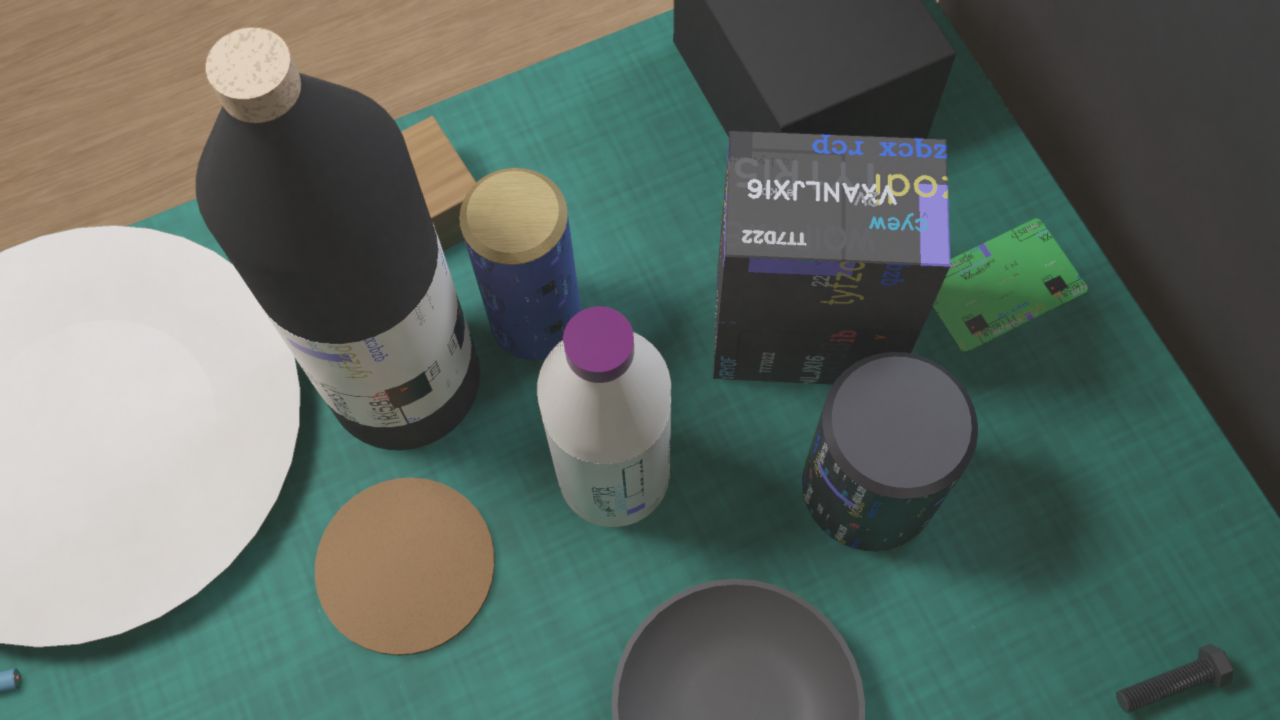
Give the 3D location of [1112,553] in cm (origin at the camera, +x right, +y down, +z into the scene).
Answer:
(25.4, 10.4, 72.6)

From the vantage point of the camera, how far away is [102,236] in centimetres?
78.3

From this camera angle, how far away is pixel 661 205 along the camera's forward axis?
2.654 ft

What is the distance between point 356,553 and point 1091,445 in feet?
1.339

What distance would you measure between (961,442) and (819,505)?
0.097 m

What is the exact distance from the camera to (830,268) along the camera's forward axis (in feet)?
2.054

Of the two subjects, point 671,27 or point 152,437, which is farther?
point 671,27

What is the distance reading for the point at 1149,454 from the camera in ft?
2.448

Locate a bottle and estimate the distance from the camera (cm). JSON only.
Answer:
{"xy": [336, 243], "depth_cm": 53.5}

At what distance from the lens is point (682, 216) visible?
0.806 m

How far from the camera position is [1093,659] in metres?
0.705

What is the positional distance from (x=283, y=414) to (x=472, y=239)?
0.556 feet

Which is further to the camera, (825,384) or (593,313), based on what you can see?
(825,384)

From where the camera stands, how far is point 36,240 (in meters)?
0.782

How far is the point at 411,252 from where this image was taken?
581 millimetres

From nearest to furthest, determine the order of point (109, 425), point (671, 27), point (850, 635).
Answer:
point (850, 635)
point (109, 425)
point (671, 27)

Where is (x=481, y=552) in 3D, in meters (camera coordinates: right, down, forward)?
(-0.085, 0.104, 0.727)

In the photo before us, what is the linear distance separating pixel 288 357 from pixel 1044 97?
0.544 meters
